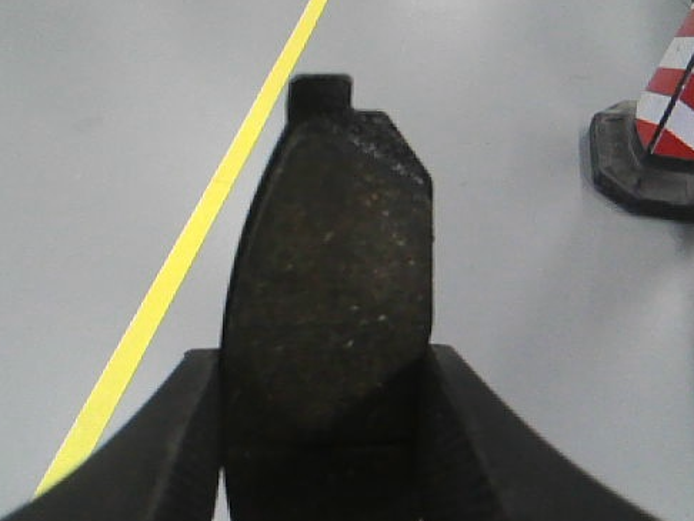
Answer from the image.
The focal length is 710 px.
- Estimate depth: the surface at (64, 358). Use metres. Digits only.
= 1.32
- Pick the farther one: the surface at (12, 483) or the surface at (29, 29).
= surface at (29, 29)
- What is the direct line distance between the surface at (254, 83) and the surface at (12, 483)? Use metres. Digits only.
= 1.21
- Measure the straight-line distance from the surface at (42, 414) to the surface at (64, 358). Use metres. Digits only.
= 0.12
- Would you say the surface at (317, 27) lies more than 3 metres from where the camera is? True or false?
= False.
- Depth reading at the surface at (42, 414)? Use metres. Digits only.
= 1.24
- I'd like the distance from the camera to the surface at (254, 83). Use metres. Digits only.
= 1.95
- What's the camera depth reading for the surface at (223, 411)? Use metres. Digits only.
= 0.12
